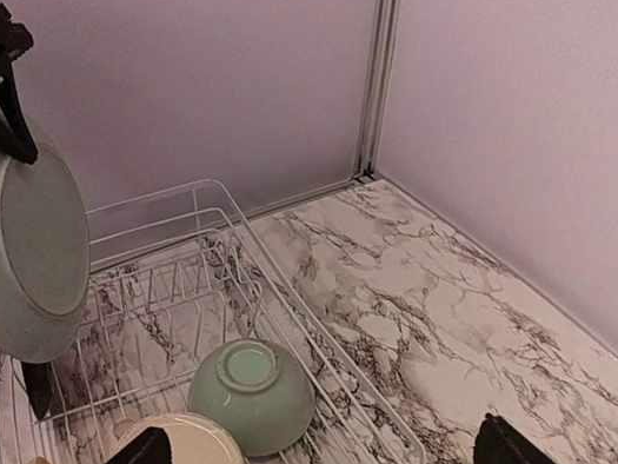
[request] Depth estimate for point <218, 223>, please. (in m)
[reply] 0.665 m
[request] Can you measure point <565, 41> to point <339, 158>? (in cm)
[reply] 46.7 cm
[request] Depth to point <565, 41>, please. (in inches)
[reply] 15.9 in
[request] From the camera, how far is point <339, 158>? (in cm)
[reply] 77.6 cm
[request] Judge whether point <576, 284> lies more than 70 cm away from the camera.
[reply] No
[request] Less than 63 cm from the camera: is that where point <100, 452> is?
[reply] Yes
